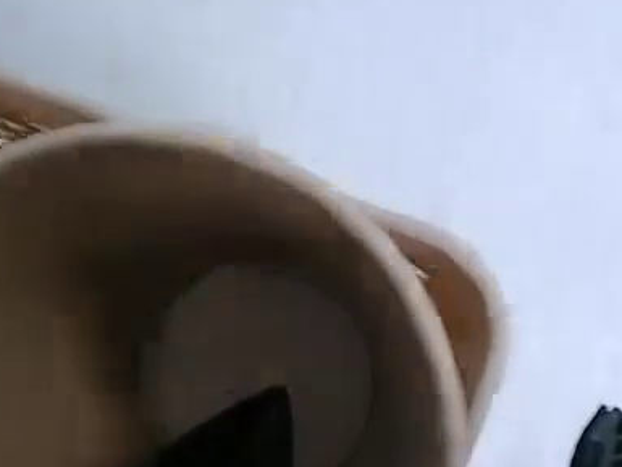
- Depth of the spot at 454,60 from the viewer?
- roughly 10 inches
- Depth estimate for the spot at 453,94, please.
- roughly 10 inches
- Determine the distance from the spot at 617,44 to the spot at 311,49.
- roughly 4 inches
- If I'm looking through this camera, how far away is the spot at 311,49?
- roughly 10 inches
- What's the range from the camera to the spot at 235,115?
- roughly 10 inches
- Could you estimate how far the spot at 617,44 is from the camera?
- roughly 10 inches
